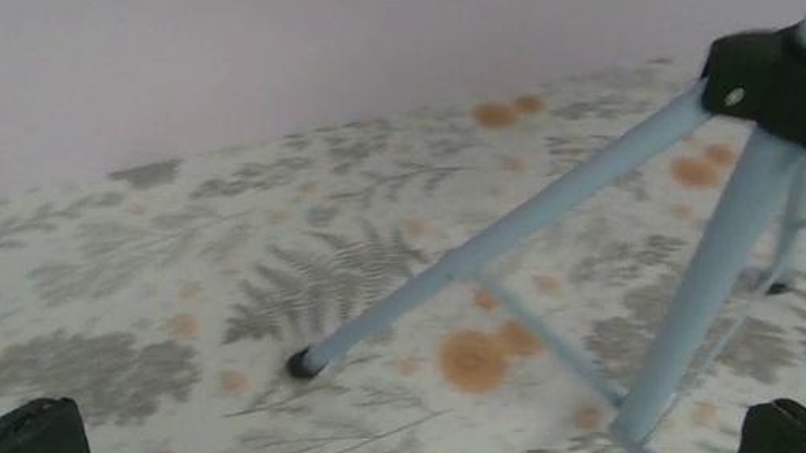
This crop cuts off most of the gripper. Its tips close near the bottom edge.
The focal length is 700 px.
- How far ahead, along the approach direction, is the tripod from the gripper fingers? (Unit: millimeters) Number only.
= 148
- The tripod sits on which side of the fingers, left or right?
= right
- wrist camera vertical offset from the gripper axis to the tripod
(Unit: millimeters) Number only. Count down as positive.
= -7
